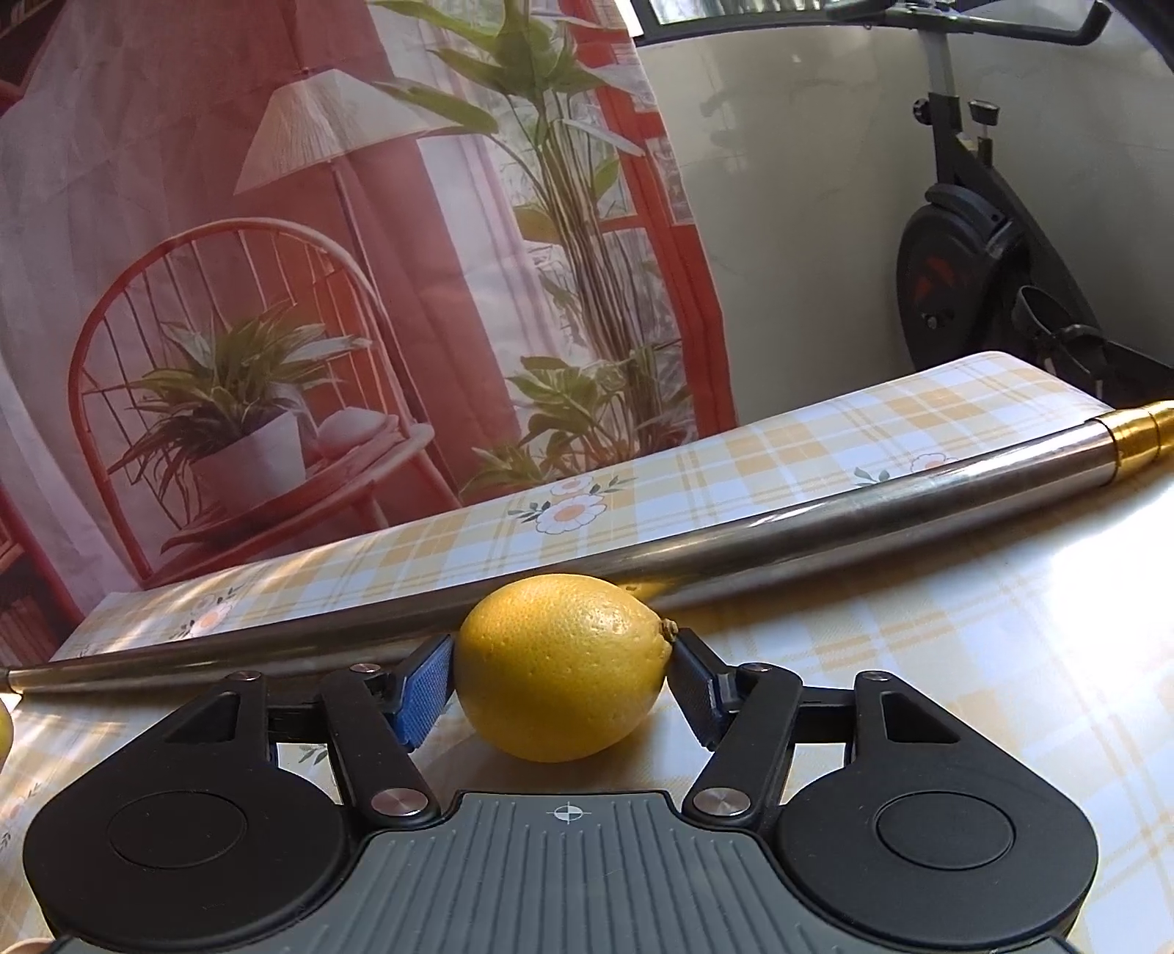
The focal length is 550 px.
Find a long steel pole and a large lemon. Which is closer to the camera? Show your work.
Long steel pole: pixel (723, 561), depth ~ 18.2 cm
Large lemon: pixel (560, 660), depth ~ 12.3 cm
Compare the depths: 12.3 < 18.2
Closer: large lemon
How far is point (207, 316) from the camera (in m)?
0.485
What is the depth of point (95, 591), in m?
0.489
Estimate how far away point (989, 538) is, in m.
0.163
